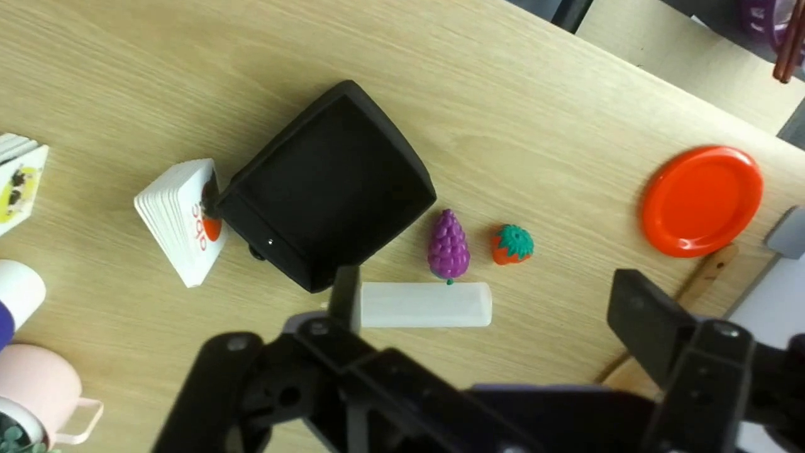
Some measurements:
> the purple grape toy, width
About 42mm, judging by the image.
> To pick up the red plate, how wide is it across?
About 137mm.
> From this vantage point, how far off is the red plate?
I'd say 521mm.
> Measure longest side of the purple grape toy.
About 68mm.
